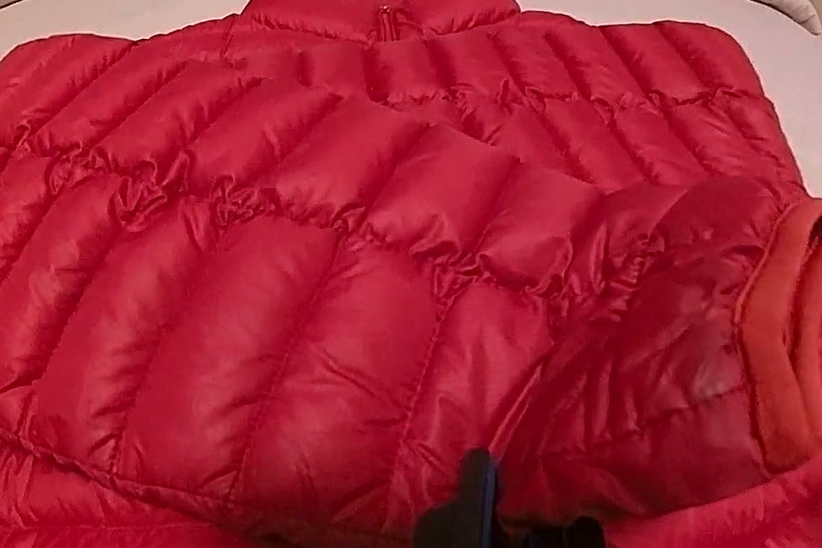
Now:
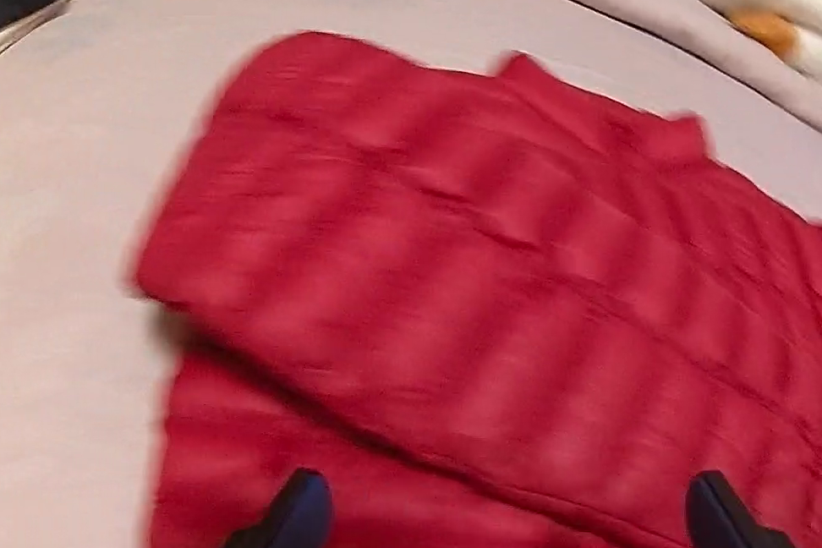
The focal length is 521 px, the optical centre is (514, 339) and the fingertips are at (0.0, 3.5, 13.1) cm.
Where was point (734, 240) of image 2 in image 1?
[531, 65]
